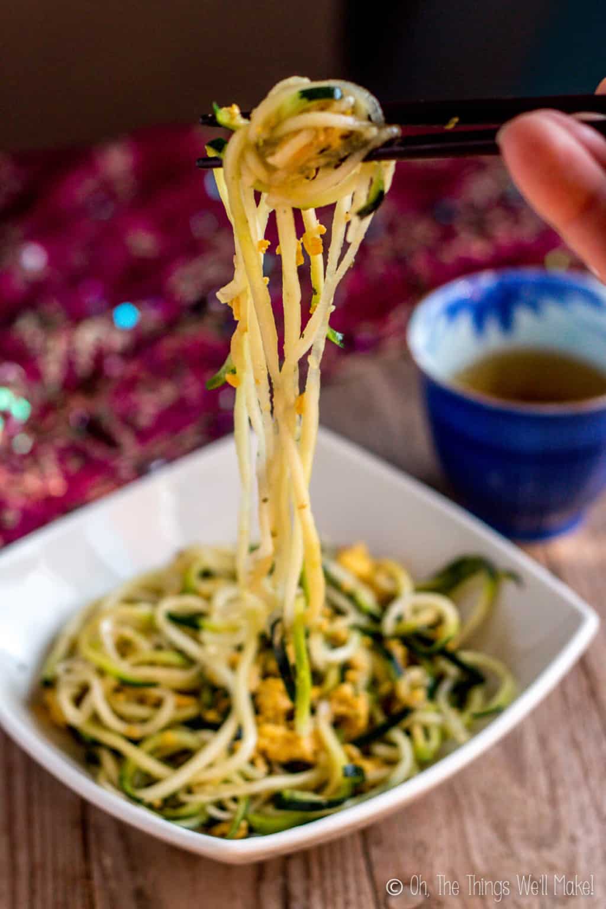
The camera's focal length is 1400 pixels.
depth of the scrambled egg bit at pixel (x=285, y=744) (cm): 46
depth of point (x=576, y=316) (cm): 58
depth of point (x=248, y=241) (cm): 40
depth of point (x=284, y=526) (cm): 45
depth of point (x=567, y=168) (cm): 35
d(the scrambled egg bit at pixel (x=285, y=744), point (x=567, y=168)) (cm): 21
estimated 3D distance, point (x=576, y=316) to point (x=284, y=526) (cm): 19
